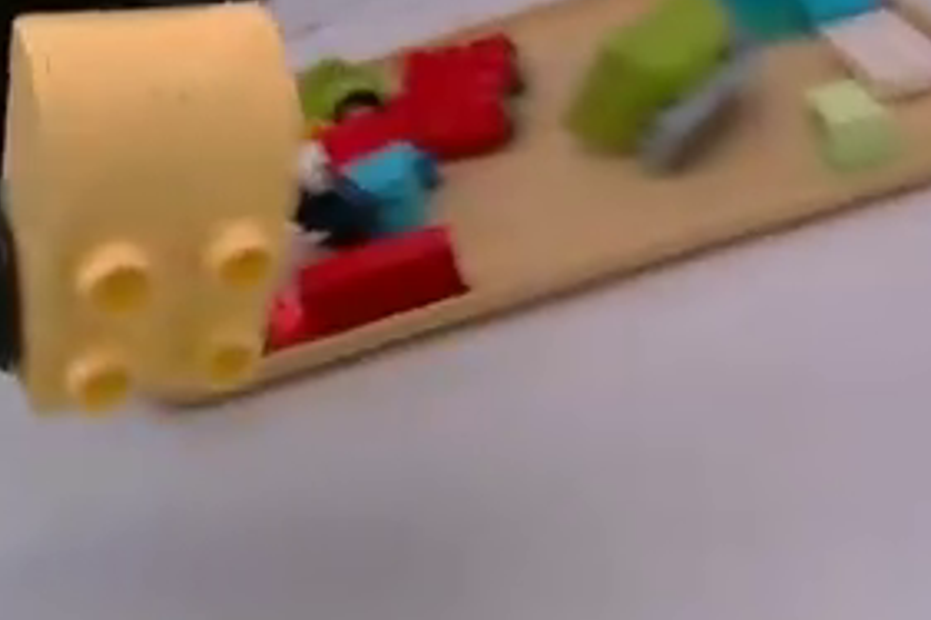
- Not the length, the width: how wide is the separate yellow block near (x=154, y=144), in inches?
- 1.4 in
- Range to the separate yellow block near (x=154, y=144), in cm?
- 15.1 cm
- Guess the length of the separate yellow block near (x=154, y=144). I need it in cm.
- 4.9 cm
